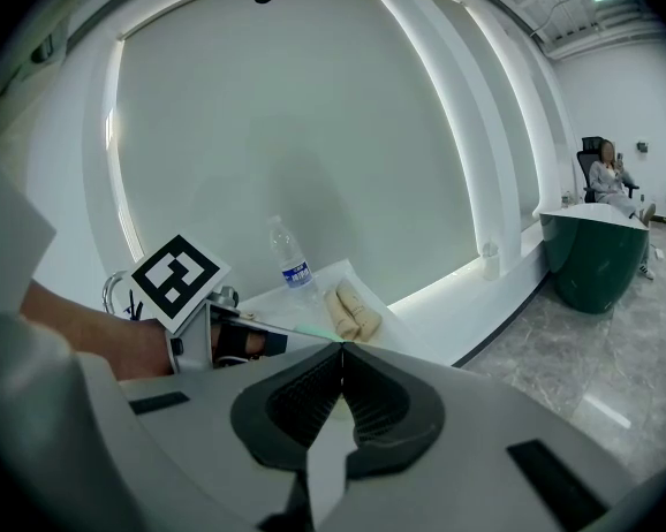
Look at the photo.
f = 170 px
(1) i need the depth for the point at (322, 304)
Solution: 39.4 centimetres.
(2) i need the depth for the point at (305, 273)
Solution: 37.1 centimetres.
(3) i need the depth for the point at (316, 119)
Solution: 52.0 centimetres.
